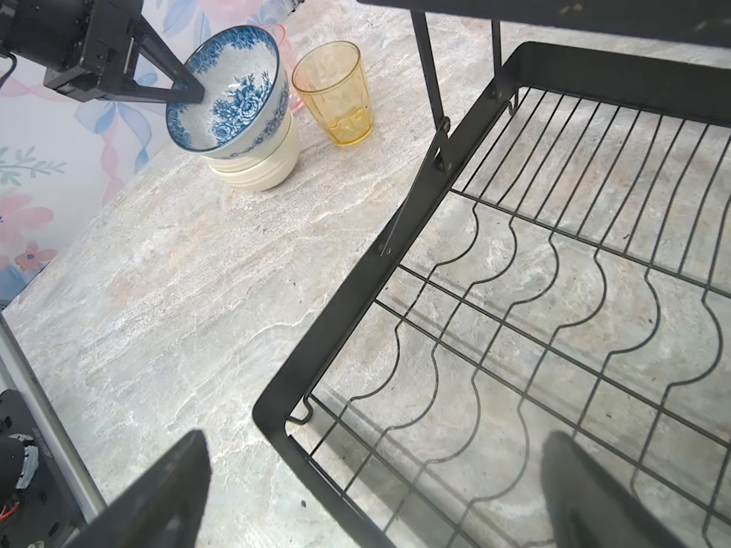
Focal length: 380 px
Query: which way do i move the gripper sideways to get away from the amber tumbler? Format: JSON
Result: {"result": "right"}
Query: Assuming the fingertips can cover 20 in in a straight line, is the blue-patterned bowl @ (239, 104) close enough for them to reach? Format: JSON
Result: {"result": true}
